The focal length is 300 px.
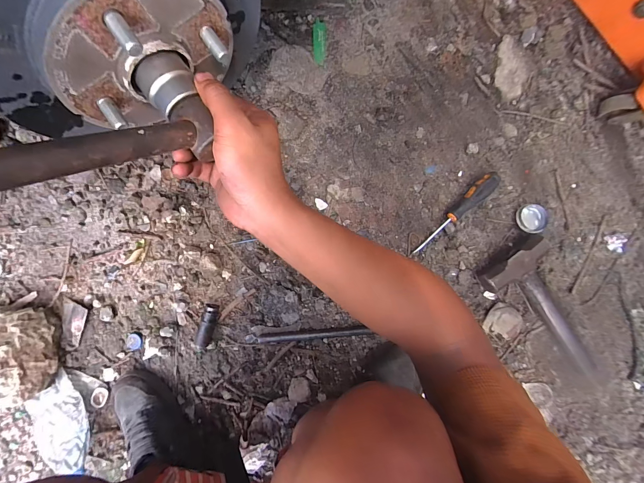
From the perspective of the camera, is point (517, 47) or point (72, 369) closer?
point (517, 47)

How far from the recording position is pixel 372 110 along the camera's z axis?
54.8cm

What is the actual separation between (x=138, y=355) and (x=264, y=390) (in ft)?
0.857

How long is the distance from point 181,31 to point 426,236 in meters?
0.468

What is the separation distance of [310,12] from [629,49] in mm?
552

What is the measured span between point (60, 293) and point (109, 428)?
28.6cm

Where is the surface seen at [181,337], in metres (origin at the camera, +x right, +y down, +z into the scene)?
(-0.276, 0.189, 0.592)

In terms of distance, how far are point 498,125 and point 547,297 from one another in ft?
1.040

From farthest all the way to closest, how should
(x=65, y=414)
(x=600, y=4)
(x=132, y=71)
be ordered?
(x=65, y=414), (x=600, y=4), (x=132, y=71)

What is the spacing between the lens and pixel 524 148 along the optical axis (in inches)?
21.56

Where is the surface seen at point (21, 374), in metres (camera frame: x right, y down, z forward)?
(-0.523, 0.231, 0.523)

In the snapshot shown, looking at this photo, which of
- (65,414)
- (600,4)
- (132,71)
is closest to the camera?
(132,71)

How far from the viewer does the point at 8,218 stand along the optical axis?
0.597 meters

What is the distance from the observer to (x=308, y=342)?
574 mm

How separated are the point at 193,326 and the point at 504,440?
54.4 cm

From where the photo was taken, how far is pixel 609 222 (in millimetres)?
555

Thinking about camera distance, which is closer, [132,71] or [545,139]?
[132,71]

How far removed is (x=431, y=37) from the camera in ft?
1.772

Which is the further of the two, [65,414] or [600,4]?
[65,414]

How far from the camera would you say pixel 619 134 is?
54.9 cm

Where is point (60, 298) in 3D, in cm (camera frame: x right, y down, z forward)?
(-51.9, 11.3, 59.7)

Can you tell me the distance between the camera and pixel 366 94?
1.796ft

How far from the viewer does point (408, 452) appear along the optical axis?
17.5 centimetres
